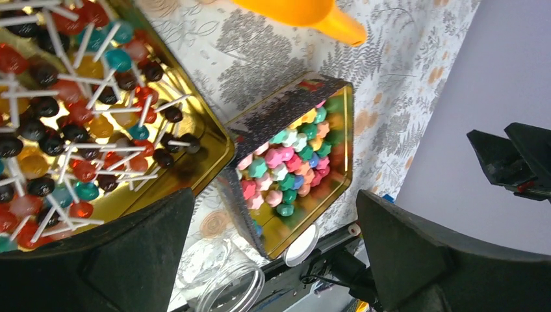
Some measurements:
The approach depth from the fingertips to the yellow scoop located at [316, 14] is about 175 millimeters.
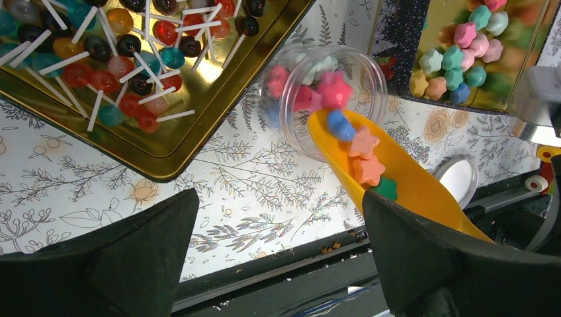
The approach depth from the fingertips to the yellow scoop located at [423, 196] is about 27 millimeters.
